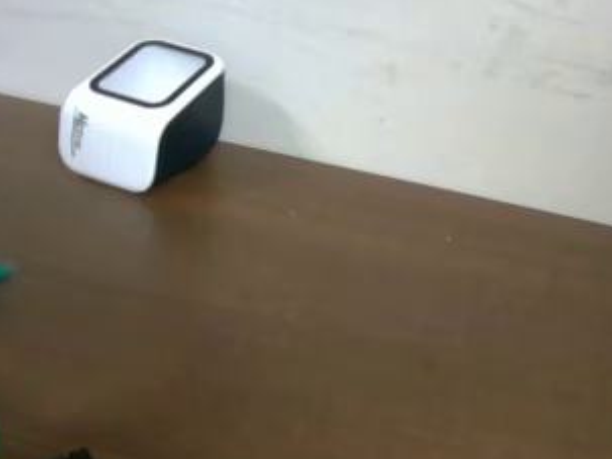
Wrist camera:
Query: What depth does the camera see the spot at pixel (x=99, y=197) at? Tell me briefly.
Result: Depth: 0.533 meters.
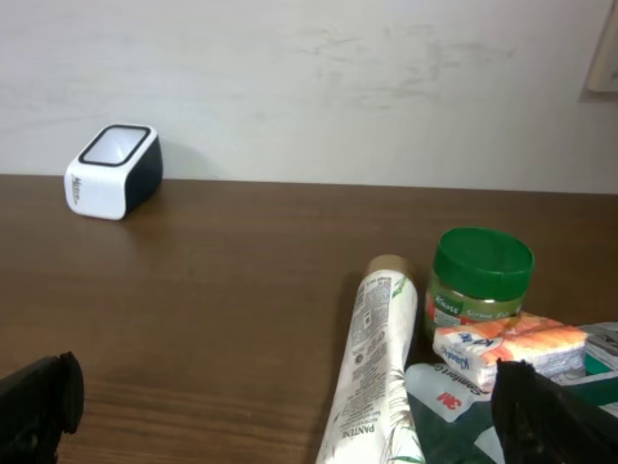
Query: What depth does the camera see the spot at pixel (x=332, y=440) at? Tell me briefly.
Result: Depth: 0.234 meters.
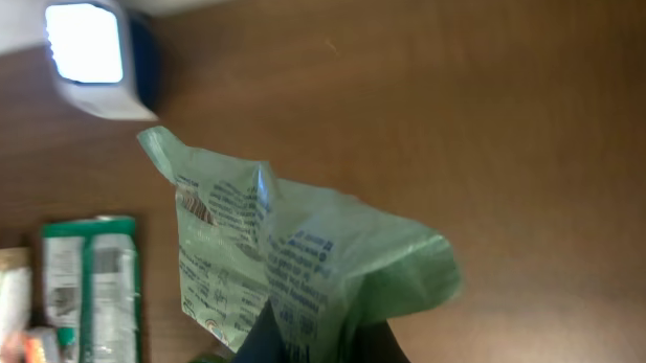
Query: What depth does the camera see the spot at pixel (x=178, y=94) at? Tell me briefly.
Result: Depth: 0.433 meters.
